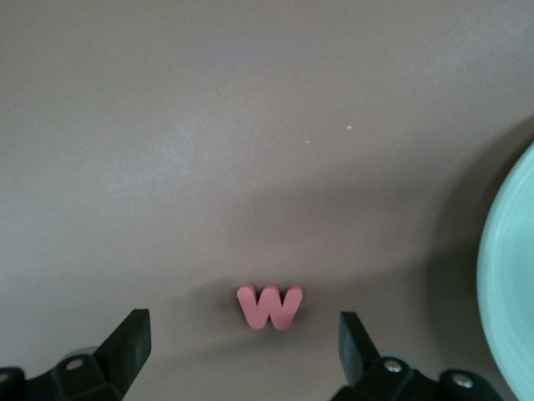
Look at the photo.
<question>How far are the pincers' tips from the blue plate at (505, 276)? (Unit: centimetres)</question>
<answer>The blue plate lies roughly 13.2 cm from the fingertips.</answer>
